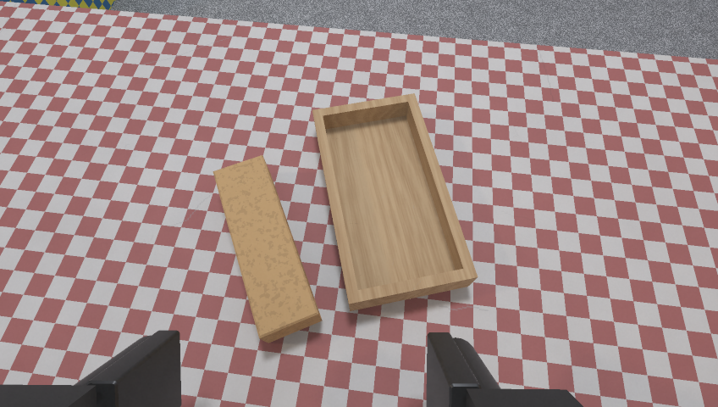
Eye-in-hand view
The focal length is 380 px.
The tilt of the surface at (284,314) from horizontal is 0°.
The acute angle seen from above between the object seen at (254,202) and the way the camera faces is 21°.
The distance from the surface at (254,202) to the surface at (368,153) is 0.068 meters.
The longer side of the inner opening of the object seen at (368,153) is 0.097 meters.
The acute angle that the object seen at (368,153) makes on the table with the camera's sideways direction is 78°.
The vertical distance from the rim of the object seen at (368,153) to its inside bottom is 0.012 meters.
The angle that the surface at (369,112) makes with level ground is 89°.
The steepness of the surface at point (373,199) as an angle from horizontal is 0°.
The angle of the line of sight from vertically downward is 26°.
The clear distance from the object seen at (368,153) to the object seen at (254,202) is 0.013 meters.
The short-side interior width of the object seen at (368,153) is 0.048 meters.
